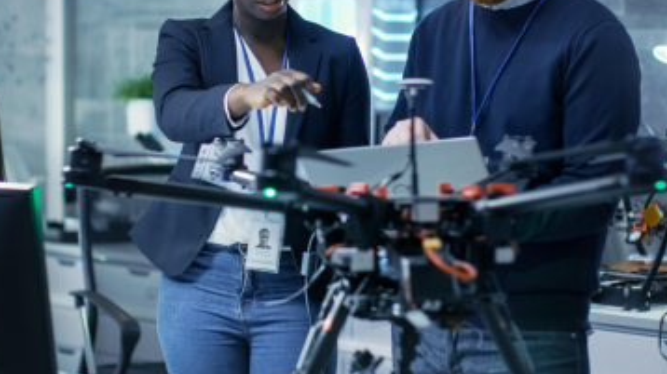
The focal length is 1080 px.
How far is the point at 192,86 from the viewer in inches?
73.5

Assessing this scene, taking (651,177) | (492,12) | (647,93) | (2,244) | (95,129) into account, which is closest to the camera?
(651,177)

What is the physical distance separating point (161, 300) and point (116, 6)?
3.62m

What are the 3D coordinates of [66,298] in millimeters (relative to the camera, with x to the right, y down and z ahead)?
(-1176, 491, 4785)

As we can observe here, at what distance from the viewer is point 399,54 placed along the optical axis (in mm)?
4168

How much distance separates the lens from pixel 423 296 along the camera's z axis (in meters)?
1.02

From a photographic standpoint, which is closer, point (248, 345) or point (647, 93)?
point (248, 345)

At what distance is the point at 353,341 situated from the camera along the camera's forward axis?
147 inches

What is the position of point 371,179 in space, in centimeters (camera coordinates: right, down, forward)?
(5, -1, 130)

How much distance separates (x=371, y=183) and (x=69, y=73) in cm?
436

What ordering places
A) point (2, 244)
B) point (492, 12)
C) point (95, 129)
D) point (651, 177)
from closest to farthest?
point (651, 177) → point (2, 244) → point (492, 12) → point (95, 129)

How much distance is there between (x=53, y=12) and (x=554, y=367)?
14.0 ft

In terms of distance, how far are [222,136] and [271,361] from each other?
0.41 meters

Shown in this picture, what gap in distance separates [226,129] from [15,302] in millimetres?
404

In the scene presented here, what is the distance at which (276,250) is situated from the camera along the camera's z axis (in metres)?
1.81

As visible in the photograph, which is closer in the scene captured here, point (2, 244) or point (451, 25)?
point (2, 244)

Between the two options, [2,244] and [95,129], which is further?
[95,129]

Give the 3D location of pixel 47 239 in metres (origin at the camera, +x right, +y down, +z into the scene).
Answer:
(-1.29, 0.24, 4.91)

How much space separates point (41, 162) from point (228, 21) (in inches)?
161

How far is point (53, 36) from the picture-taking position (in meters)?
5.29

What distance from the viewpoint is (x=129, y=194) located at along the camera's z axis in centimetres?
115

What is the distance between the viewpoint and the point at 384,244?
106 cm

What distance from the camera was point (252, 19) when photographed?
194cm
